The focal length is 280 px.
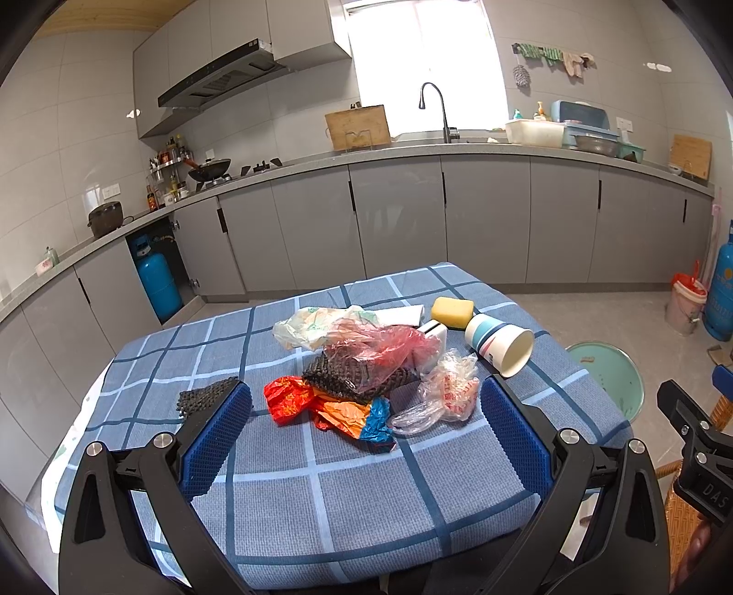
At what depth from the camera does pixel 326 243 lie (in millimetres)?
1434

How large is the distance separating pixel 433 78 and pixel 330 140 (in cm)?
79.8

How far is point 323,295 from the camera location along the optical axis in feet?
1.98

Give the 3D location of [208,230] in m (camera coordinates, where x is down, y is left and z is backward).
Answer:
(-0.436, 0.965, -1.538)

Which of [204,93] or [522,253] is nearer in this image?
[522,253]

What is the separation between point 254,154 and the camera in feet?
5.84

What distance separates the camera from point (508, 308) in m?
0.46

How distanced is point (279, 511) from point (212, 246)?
171.7cm

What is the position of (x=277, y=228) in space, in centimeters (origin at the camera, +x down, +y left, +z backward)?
(-39.2, 46.0, -144.4)

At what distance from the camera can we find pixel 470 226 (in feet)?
4.02

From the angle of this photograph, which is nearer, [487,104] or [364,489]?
[364,489]

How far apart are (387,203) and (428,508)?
1.24 metres

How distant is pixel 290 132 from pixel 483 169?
4.325 feet

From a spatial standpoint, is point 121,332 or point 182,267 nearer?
point 121,332

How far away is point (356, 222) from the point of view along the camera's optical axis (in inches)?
52.69

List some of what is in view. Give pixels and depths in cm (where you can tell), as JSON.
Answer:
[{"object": "tipped paper cup", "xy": [502, 343], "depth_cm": 32.1}, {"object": "clear printed bag", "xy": [449, 394]}, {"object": "blue checked tablecloth", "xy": [321, 494], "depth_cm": 23.7}, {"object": "red-orange-blue wrapper", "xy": [330, 408], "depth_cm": 29.5}, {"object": "red plastic bag", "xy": [380, 343], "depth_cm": 28.6}, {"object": "yellow sponge", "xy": [452, 312], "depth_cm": 44.0}]

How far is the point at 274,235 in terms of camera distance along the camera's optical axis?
4.822 feet

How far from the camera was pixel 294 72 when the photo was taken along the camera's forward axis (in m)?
1.41
